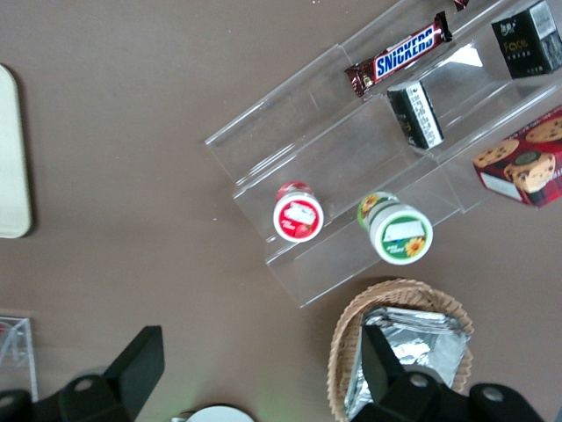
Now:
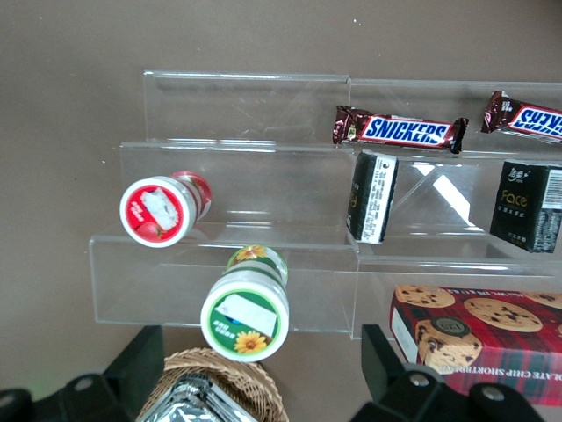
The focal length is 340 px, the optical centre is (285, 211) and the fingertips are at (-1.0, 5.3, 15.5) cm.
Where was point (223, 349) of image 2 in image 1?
[401, 259]
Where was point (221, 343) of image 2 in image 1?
[398, 257]
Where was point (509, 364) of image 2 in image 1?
out of view
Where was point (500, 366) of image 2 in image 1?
out of view
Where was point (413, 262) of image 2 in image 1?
[473, 137]
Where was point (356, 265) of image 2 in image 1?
[438, 164]
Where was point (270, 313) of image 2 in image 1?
[415, 222]
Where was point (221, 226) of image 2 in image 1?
[329, 203]
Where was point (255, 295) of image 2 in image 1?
[400, 218]
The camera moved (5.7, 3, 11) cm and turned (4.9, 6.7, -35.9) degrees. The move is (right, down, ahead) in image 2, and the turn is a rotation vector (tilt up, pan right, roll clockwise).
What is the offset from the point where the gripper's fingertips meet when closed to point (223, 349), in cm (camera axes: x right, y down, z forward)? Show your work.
Same point in image 1: (401, 259)
Lens distortion: small
Without the rotation = (401, 259) rotated by (-4.9, -6.7, 35.9) degrees = (305, 333)
Disparity in x = 305 - 223 = 82 px
Pixels from centre = 305 - 285 = 20 px
Depth = (focal length * move right - pixels from centre * move ahead) / disparity = (340 * 5.7 - 20 * 11) / 82 = (1938 - 220) / 82 = 1718 / 82 = 21.0 cm
Right of the camera = (x - centre x) * depth / focal length = (223 - 285) * 21.0 / 340 = -3.8 cm
Down from the camera = (y - centre y) * depth / focal length = (349 - 211) * 21.0 / 340 = 8.5 cm
Offset = (right, down, depth) - fingertips = (-3.8, 8.5, 21.0) - (-1.0, 5.3, 15.5) = (-2.8, 3.2, 5.5) cm
If I closed now, would that point be between the fingertips? no
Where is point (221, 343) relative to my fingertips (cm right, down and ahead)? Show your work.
Same point in image 1: (398, 257)
Lens distortion: small
Without the rotation = (398, 257) rotated by (-4.9, -6.7, 35.9) degrees = (303, 330)
Disparity in x = 303 - 221 = 82 px
Pixels from centre = 303 - 285 = 18 px
Depth = (focal length * move right - pixels from centre * move ahead) / disparity = (340 * 5.7 - 18 * 11) / 82 = (1938 - 198) / 82 = 1740 / 82 = 21.2 cm
Right of the camera = (x - centre x) * depth / focal length = (221 - 285) * 21.2 / 340 = -4.0 cm
Down from the camera = (y - centre y) * depth / focal length = (343 - 211) * 21.2 / 340 = 8.2 cm
Offset = (right, down, depth) - fingertips = (-4.0, 8.2, 21.2) - (-1.0, 5.3, 15.5) = (-3.0, 2.9, 5.7) cm
If I closed now, would that point be between the fingertips? no
